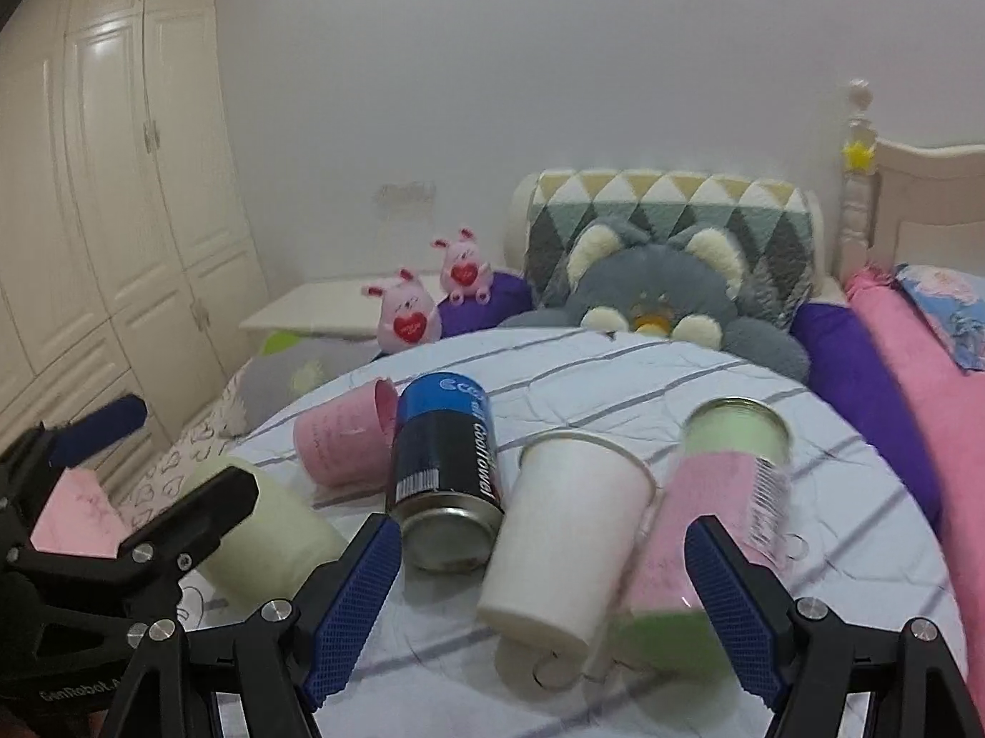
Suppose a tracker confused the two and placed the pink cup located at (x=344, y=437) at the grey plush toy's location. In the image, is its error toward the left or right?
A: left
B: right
B
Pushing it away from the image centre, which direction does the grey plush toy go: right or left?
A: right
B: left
A
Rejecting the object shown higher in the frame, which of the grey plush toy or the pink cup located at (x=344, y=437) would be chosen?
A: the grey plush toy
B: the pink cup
B
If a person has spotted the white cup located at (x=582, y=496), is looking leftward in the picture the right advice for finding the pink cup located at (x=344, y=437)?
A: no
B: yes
B
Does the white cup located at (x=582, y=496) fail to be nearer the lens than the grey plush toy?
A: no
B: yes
A
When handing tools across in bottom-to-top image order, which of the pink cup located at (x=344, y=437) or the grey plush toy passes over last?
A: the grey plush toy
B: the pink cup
A
